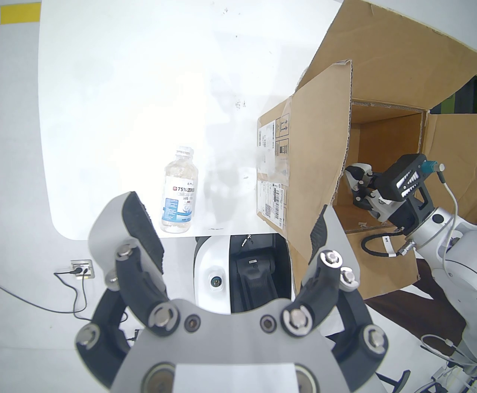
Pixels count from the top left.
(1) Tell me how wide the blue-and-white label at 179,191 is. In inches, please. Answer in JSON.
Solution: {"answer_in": 2}
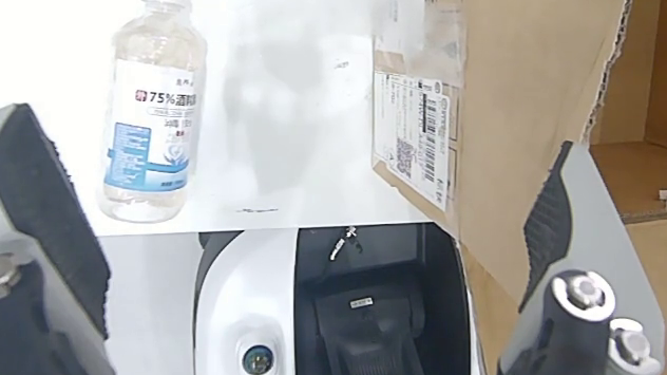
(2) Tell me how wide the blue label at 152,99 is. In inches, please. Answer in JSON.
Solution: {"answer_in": 2}
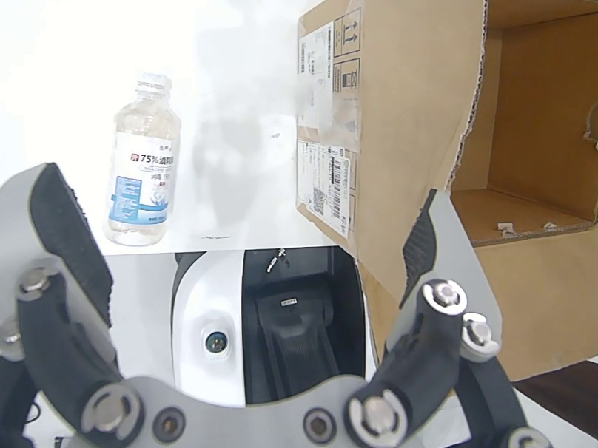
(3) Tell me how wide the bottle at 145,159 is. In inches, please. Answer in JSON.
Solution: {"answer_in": 3}
